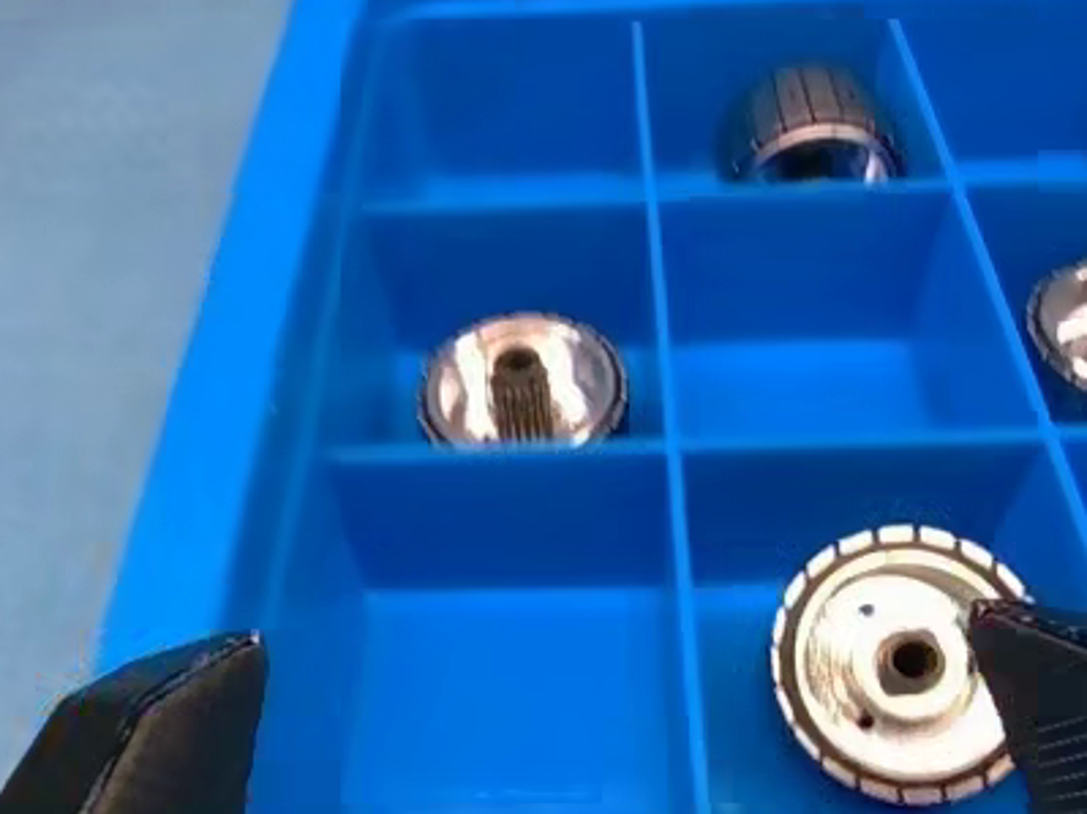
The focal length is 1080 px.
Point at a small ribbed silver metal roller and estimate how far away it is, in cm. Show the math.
Position in the image: (802, 123)
Endpoints: (726, 123), (881, 123)
Span in the image = 881 - 726 = 155 px
Real span ≈ 3.1 cm
Distance = focal length * real span / span in the image = 1080 * 3.1 / 155 = 21.6 cm
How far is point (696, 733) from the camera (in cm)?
14.3
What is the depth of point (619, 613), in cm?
19.5
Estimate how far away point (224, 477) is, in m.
0.14
